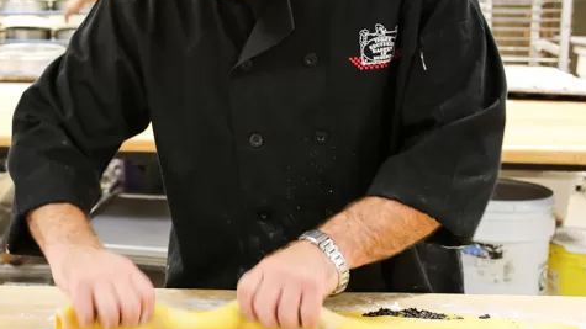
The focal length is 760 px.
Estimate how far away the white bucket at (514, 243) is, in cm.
236.7
